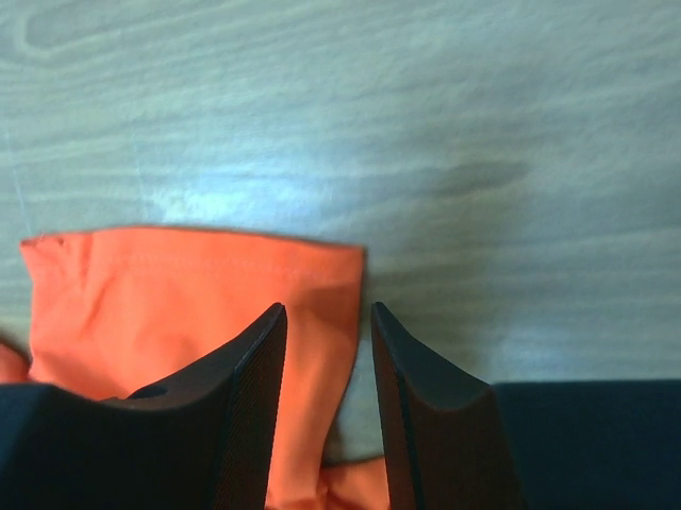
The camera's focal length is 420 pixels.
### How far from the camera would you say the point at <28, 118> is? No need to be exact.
Around 18 centimetres.

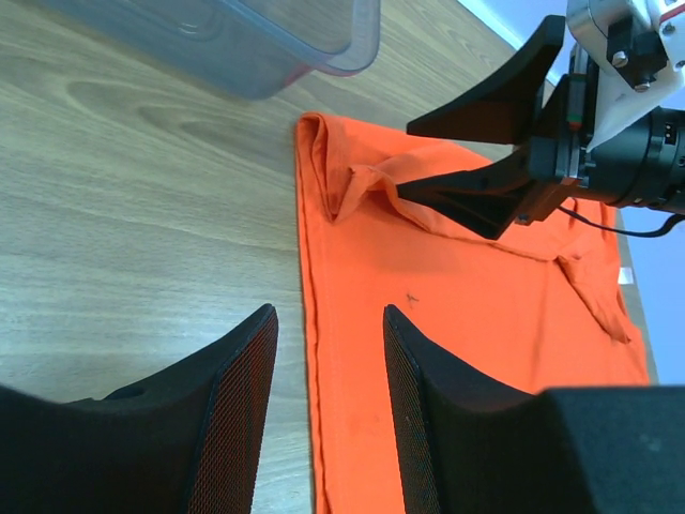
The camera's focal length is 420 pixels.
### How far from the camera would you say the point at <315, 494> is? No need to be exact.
Around 24 centimetres.

